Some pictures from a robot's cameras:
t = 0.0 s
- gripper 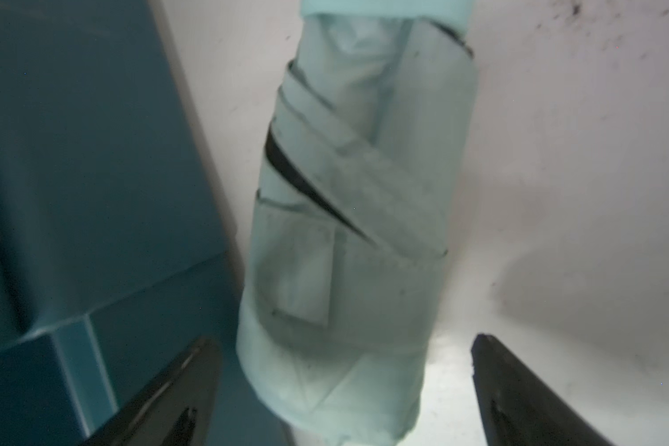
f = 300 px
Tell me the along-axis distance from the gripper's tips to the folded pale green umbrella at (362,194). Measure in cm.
about 1.5 cm

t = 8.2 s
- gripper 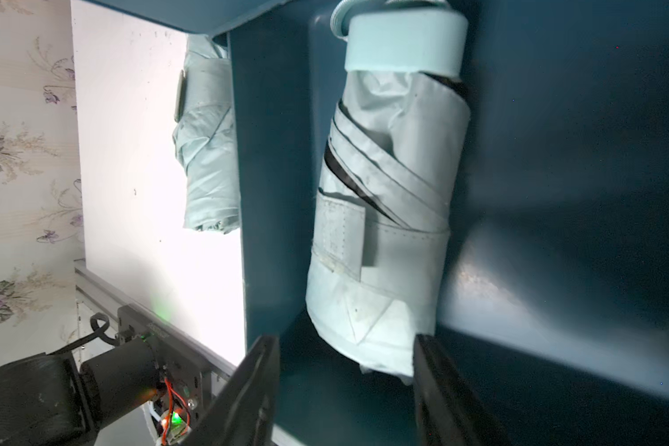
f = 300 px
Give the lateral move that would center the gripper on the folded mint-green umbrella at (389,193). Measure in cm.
right by 2.0 cm

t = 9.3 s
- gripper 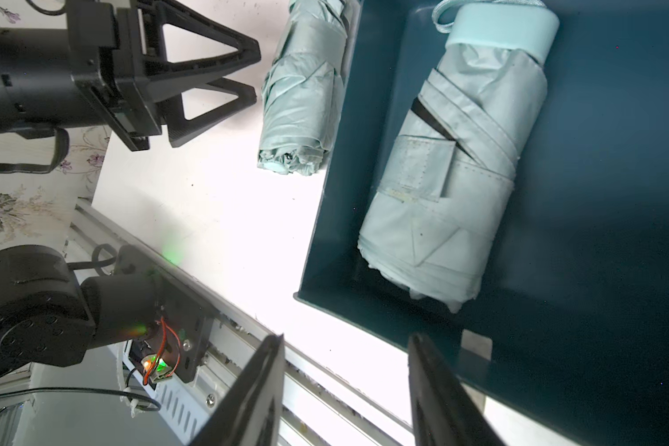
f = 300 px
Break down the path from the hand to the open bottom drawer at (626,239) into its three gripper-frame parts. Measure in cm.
right by 13.5 cm, up by 0.1 cm and forward by 5.4 cm

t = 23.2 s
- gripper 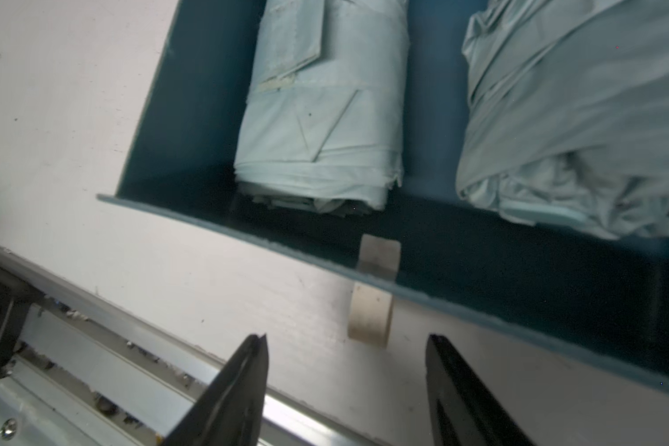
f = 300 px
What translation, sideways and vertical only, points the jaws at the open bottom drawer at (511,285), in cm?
right by 6.4 cm and up by 0.4 cm

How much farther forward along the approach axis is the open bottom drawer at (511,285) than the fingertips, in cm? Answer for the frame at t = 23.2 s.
about 2.3 cm

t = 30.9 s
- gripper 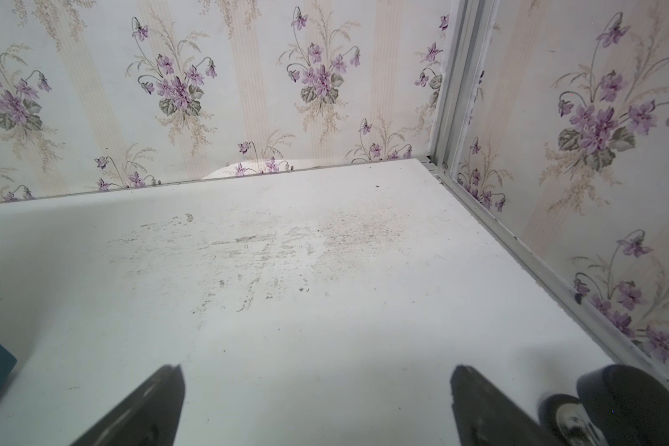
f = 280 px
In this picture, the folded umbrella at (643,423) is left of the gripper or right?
right

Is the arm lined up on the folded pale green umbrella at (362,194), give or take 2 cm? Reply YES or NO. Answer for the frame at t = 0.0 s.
NO

